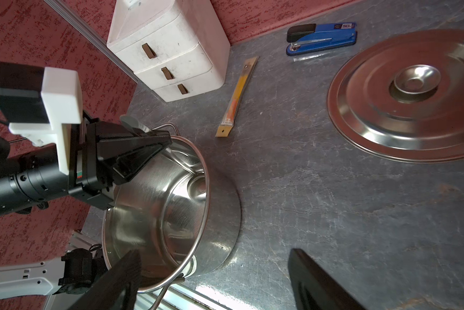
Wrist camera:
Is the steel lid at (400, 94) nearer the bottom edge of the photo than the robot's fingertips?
no

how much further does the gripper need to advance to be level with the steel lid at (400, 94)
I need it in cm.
approx. 27.8 cm

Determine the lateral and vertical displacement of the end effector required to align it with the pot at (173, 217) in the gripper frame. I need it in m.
left 0.109 m and down 0.266 m

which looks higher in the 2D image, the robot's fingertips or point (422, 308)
the robot's fingertips

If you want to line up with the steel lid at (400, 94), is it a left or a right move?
right

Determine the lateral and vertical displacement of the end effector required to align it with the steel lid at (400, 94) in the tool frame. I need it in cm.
right 33.7 cm and up 3.9 cm

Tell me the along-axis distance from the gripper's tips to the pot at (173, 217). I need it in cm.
approx. 31.1 cm

